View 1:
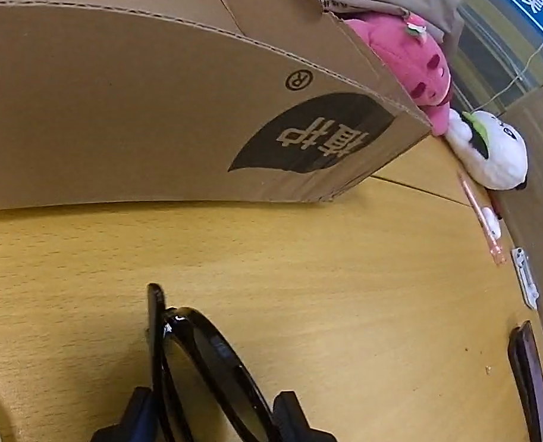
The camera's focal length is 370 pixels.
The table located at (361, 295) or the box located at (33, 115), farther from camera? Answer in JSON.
{"estimate": "table"}
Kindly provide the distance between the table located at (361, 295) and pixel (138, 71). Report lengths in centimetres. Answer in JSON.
{"estimate_cm": 18.1}
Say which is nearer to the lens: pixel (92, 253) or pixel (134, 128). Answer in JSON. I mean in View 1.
{"estimate": "pixel (134, 128)"}
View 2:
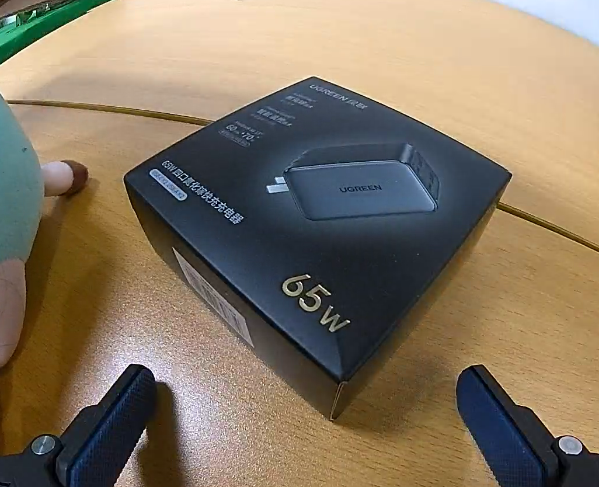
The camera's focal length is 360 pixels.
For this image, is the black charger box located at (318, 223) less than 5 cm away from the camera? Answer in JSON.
{"estimate": false}
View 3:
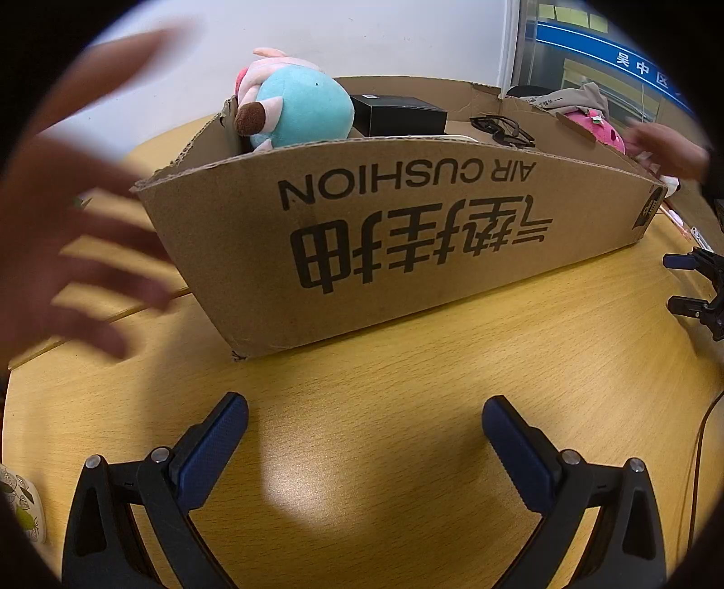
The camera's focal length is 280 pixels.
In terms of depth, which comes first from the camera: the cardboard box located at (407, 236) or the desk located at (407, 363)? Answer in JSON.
{"estimate": "cardboard box"}
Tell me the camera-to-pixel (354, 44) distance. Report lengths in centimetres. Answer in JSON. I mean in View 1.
{"estimate_cm": 21.6}
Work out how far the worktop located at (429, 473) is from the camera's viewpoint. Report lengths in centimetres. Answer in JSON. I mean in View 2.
{"estimate_cm": 9.3}
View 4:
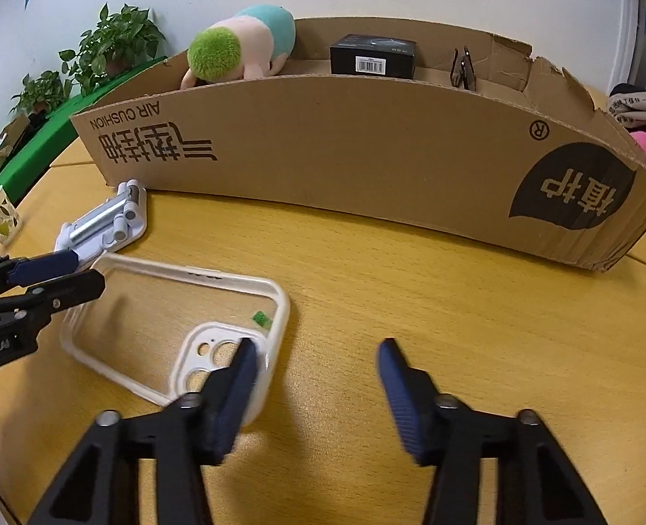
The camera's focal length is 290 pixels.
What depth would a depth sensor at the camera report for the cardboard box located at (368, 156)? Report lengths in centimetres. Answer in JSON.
{"estimate_cm": 13.1}
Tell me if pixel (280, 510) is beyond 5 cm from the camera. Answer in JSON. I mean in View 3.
{"estimate": true}
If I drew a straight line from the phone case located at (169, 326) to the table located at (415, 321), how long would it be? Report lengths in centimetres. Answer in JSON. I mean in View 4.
{"estimate_cm": 12.7}
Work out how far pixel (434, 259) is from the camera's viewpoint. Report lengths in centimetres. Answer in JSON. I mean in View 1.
{"estimate_cm": 31.4}
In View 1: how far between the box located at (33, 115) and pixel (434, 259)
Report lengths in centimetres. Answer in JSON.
{"estimate_cm": 32.1}
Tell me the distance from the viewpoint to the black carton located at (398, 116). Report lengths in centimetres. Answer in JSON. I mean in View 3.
{"estimate_cm": 26.8}
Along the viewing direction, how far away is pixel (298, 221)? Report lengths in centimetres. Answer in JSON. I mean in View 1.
{"estimate_cm": 21.7}
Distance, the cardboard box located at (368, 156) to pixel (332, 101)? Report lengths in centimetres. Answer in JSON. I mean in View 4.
{"estimate_cm": 3.2}
